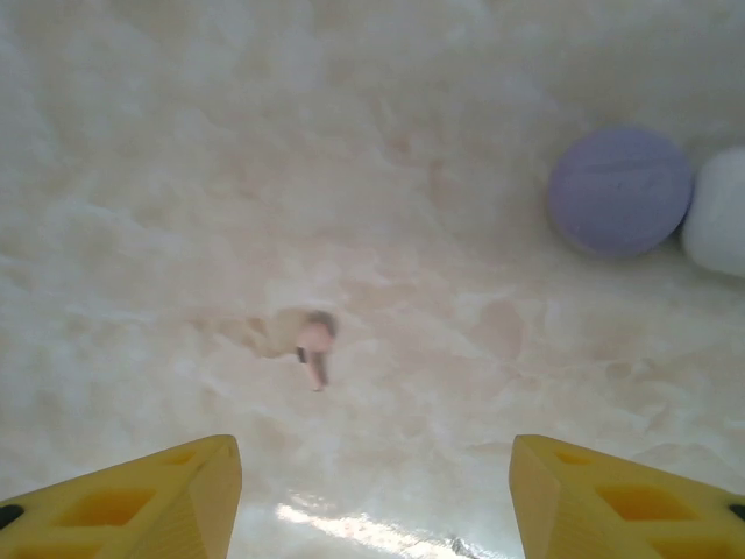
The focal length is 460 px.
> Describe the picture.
A camera above a pale marbled surface sees two yellow gripper fingers at the bottom, a small pinkish object near the middle, and rounded purple and white objects at the right.
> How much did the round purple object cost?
The photo can't show what the round purple object cost.
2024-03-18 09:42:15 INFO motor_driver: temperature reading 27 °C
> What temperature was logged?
27 °C
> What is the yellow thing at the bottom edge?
It is a pair of yellow gripper fingers with cutouts in them.
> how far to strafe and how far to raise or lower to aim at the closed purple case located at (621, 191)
right: 0.091 m, up: 0.030 m
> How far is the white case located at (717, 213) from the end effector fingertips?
0.149 m
